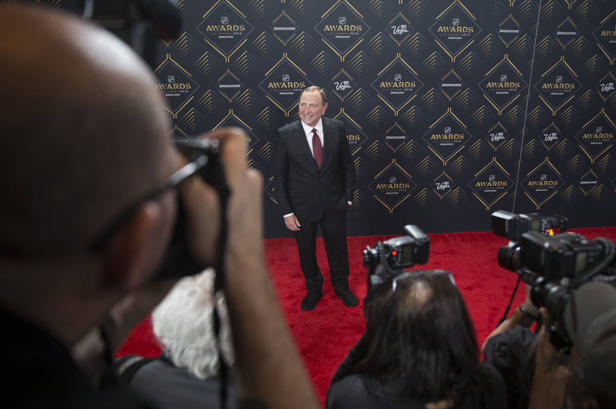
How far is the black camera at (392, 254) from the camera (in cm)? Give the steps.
Edges: (365, 269), (429, 237)
Actual size ≈ 25.9 cm
Size in the image = √((429 - 365)² + (269 - 237)²) = 72 px
Focal length ≈ 390 px
Distance from the camera = focal length · actual size / size in the image = 390 · 25.9 / 72 = 140.3 cm
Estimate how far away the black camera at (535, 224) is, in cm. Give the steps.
Edges: (491, 229), (567, 229)
Actual size ≈ 30.5 cm
Size in the image = 567 - 491 = 76 px
Distance from the camera = focal length · actual size / size in the image = 390 · 30.5 / 76 = 156.5 cm
